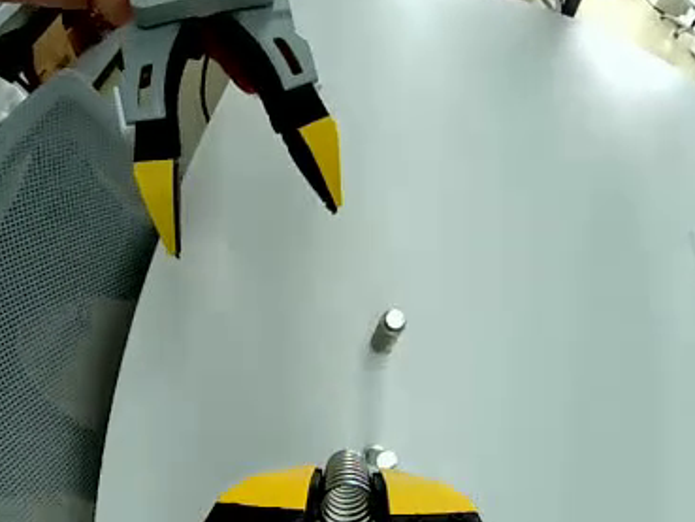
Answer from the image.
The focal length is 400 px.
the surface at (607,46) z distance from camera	51.4cm
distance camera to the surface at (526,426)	25.8cm
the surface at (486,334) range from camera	28.8cm
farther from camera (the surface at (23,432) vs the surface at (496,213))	the surface at (496,213)
